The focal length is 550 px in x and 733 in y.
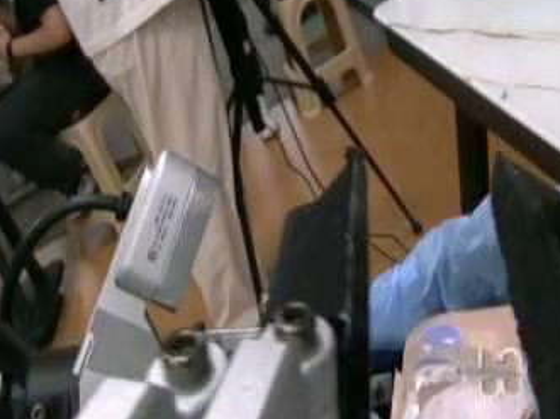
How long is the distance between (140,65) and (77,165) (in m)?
1.328

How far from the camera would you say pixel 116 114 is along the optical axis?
99.69 inches

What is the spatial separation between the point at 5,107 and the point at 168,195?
2.293 metres

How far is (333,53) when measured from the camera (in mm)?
2627

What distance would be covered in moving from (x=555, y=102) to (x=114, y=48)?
932mm

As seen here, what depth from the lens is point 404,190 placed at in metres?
1.913

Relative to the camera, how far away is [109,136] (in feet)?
8.197

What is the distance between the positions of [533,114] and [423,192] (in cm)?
146.8

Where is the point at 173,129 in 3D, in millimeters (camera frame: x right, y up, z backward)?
(-220, 129, -1227)

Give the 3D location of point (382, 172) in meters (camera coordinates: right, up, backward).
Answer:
(0.397, 0.107, -2.053)

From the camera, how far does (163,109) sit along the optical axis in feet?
3.961

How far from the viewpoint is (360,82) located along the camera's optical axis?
8.627ft

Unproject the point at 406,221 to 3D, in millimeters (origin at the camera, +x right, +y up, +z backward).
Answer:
(429, -30, -1798)

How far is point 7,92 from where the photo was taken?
229.3 centimetres

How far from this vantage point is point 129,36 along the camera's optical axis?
113.8 centimetres

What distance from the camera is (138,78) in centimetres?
118.2
